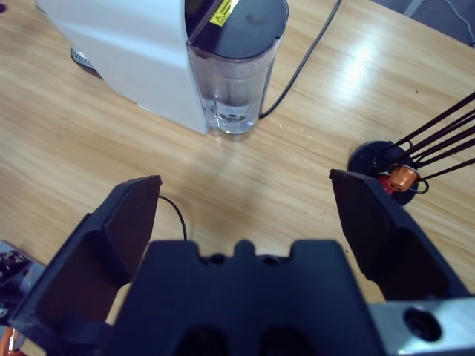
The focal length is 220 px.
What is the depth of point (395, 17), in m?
0.432
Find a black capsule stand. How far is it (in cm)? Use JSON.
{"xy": [375, 159], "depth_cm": 34.4}
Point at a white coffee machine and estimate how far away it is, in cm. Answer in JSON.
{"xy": [191, 59], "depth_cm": 20.8}
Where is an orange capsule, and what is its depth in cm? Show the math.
Pixel: (403, 177)
Edges: (393, 170), (410, 186)
Size in pixels = sqrt((410 - 393)^2 + (186 - 170)^2) = 23 px
Actual size ≈ 2.8 cm
Depth = focal length * actual size / size in pixels = 220 * 2.8 / 23 = 26.8 cm
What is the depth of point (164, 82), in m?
0.258
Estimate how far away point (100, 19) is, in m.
0.210
